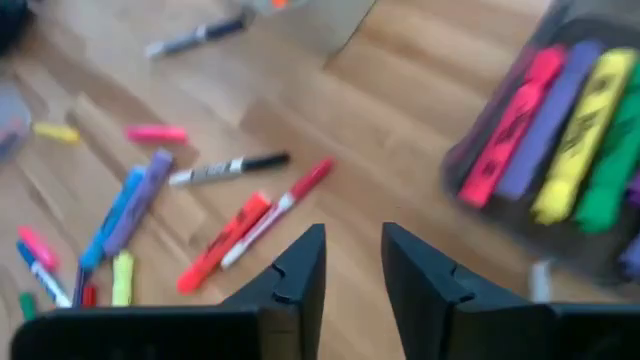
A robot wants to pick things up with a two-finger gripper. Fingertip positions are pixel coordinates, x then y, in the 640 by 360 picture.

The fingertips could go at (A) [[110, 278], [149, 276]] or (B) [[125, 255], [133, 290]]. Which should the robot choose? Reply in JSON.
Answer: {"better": "A", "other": "finger_hits_object"}

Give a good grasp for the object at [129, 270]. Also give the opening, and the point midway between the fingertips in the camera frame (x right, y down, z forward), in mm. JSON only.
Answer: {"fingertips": [[110, 294], [149, 258]], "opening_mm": 61, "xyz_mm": [-202, 99, 331]}

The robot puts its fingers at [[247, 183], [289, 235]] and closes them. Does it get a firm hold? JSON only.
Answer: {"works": true}

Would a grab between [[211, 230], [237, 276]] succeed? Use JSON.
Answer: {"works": true}

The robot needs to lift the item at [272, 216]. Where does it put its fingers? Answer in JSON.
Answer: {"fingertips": [[235, 205], [265, 247]]}

